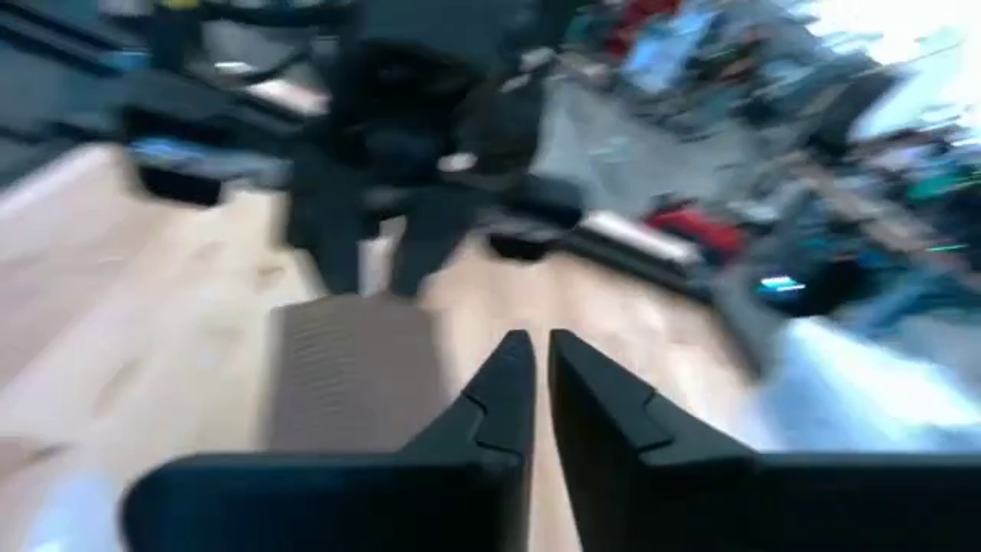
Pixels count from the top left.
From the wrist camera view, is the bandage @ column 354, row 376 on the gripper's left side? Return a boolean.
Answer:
true
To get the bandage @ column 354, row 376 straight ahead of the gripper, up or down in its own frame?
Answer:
down
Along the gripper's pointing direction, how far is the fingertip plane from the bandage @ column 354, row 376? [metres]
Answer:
about 0.043 metres
